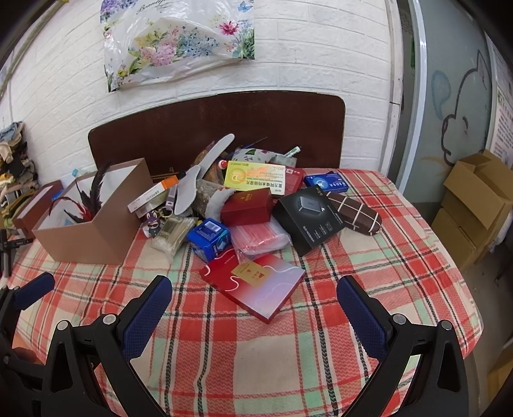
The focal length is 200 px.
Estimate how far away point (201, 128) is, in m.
0.504
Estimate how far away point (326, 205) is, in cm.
34.7
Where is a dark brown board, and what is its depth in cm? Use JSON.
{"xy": [168, 135], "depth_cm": 50.9}
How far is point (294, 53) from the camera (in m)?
0.403
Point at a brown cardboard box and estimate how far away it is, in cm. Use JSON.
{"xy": [104, 239], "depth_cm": 28.2}
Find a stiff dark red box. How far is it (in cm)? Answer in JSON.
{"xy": [246, 207], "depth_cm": 32.4}
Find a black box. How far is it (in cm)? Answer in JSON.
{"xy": [305, 213], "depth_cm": 32.6}
